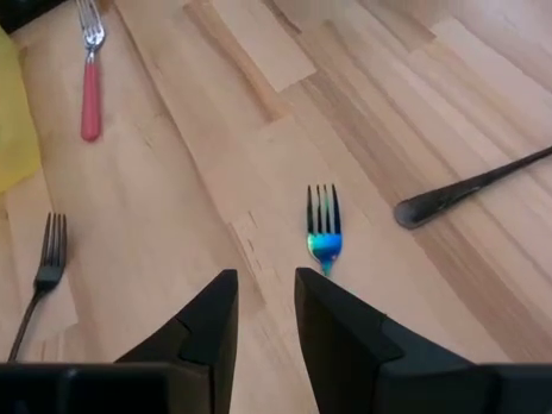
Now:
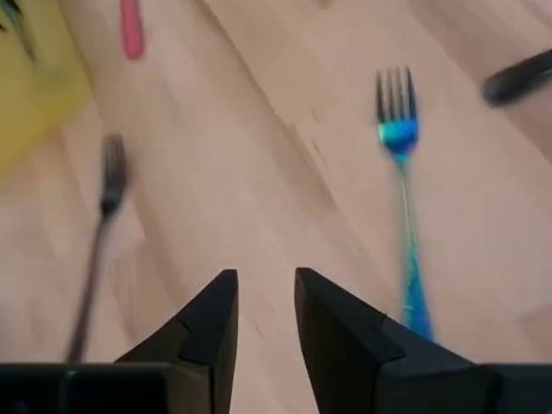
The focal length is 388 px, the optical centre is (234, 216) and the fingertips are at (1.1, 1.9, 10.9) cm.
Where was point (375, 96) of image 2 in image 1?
[306, 208]
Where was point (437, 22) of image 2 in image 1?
[359, 150]
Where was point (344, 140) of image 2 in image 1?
[277, 245]
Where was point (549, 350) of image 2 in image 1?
out of view
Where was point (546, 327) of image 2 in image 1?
out of view
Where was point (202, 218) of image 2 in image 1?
[137, 305]
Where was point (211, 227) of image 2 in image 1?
[144, 315]
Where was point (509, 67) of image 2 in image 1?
[415, 196]
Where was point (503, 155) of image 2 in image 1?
[410, 272]
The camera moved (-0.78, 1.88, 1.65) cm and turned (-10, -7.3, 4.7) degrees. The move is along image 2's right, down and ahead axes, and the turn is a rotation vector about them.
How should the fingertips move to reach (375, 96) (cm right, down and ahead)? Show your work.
Match in image 1: (306, 208)
Lens distortion: small
With the camera's turn undone = (306, 208) rotated by (10, 7.3, -4.7) degrees = (357, 130)
Shift in y = 130 - 96 = 34 px
Pixels from centre = 130 - 216 = -86 px
Depth = (focal length * move down - pixels from centre * move ahead) / shift = (388 * 1.88 - (-86) * 1.65) / 34 = (729.44 - (-141.9)) / 34 = 871.34 / 34 = 25.6 cm
Right of the camera = (x - centre x) * depth / focal length = (375 - 234) * 25.6 / 388 = 9.3 cm
Down from the camera = (y - centre y) * depth / focal length = (96 - 216) * 25.6 / 388 = -7.9 cm
From the fingertips = (right, down, depth) - fingertips = (9.3, -7.9, 25.6) - (1.1, 1.9, 10.9) = (8.2, -9.8, 14.7) cm
If I closed now, would that point be between the fingertips? no
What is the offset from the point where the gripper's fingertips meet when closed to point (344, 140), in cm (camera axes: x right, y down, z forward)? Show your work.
Match in image 1: (277, 245)
Lens distortion: small
With the camera's turn undone = (277, 245) rotated by (10, 7.3, -4.7) degrees = (328, 171)
Shift in y = 171 - 140 = 31 px
Pixels from centre = 171 - 216 = -45 px
Depth = (focal length * move down - pixels from centre * move ahead) / shift = (388 * 1.88 - (-45) * 1.65) / 31 = (729.44 - (-74.25)) / 31 = 803.69 / 31 = 25.9 cm
Right of the camera = (x - centre x) * depth / focal length = (344 - 234) * 25.9 / 388 = 7.3 cm
Down from the camera = (y - centre y) * depth / focal length = (140 - 216) * 25.9 / 388 = -5.1 cm
From the fingertips = (right, down, depth) - fingertips = (7.3, -5.1, 25.9) - (1.1, 1.9, 10.9) = (6.2, -7.0, 15.0) cm
If I closed now, would that point be between the fingertips? no
